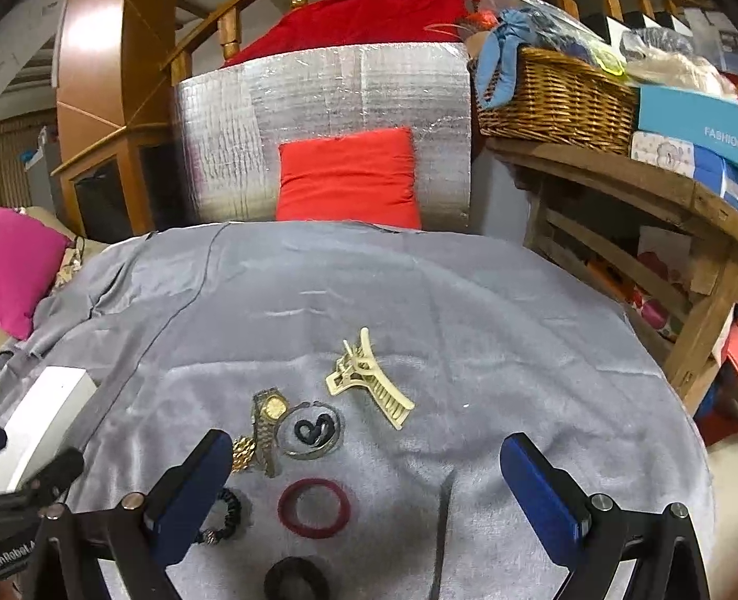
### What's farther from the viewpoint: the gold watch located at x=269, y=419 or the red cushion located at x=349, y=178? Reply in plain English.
The red cushion is the farther one.

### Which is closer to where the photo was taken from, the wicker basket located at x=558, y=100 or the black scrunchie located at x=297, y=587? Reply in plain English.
The black scrunchie is closer to the camera.

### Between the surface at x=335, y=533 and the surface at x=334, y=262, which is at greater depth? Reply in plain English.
The surface at x=334, y=262 lies farther out.

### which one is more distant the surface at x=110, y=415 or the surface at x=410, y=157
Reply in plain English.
the surface at x=410, y=157

